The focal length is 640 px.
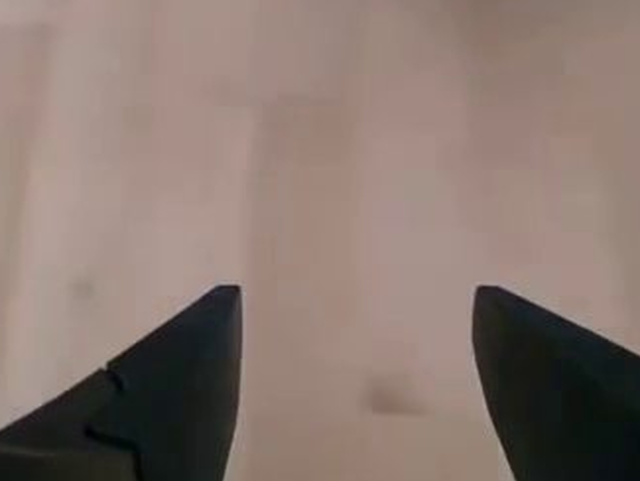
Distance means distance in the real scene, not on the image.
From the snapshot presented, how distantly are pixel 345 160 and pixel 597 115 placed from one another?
0.106 meters

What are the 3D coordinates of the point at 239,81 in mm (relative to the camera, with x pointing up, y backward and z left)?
(70, -277, 36)

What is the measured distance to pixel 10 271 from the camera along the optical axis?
25.7 cm

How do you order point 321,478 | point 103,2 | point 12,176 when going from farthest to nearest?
point 103,2 > point 12,176 > point 321,478

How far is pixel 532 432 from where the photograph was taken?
88 millimetres

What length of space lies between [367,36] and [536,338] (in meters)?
0.221

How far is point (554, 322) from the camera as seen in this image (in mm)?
92

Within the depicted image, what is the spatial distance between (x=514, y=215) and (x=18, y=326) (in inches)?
7.87

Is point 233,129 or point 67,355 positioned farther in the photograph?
point 233,129

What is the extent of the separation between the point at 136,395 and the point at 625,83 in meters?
0.262

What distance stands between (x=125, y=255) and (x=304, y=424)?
97 millimetres

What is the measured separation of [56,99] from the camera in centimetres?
27.9

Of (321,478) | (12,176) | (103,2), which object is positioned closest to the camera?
(321,478)

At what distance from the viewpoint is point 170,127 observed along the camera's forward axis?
0.272 meters

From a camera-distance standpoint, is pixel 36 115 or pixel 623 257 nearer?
pixel 623 257

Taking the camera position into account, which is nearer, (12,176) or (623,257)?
(623,257)

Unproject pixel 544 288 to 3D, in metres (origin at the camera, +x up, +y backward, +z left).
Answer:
(-0.018, -0.244, -0.085)

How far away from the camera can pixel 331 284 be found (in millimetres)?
249

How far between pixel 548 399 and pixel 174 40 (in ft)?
0.819

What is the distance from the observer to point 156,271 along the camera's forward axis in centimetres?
25.4

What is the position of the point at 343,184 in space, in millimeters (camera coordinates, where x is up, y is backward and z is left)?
(23, -261, -9)

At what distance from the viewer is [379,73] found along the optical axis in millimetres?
275

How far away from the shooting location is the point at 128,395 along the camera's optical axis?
6.7 centimetres
